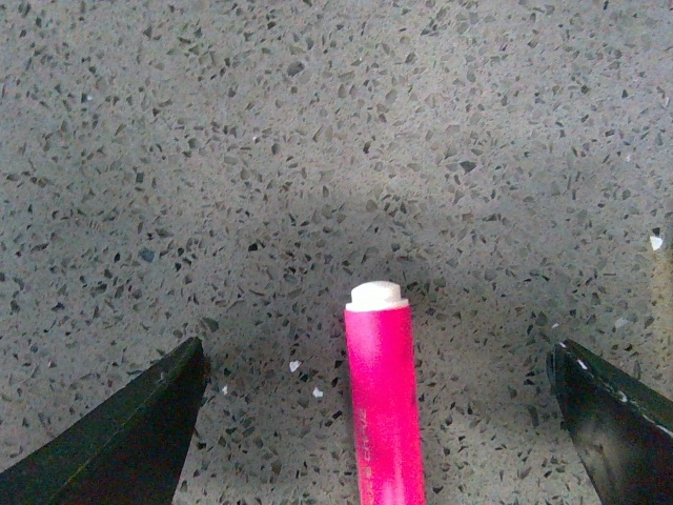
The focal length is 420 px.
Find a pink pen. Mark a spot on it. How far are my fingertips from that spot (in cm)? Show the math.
Where the fingertips would meet: at (369, 351), depth ≈ 10.0 cm
Pink pen: at (380, 337), depth ≈ 9.3 cm
Forward = object depth - fingertip depth = 9.3 - 10.0 = -0.7 cm
Right of the fingertips ≈ 0.2 cm
Down from the fingertips ≈ -0.5 cm
Distance = sqrt(forward^2 + right^2 + down^2) = sqrt((-0.7)^2 + 0.2^2 + (-0.5)^2) = 0.9 cm
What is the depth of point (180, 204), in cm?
10.6
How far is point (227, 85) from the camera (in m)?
0.108
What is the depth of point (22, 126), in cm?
10.7
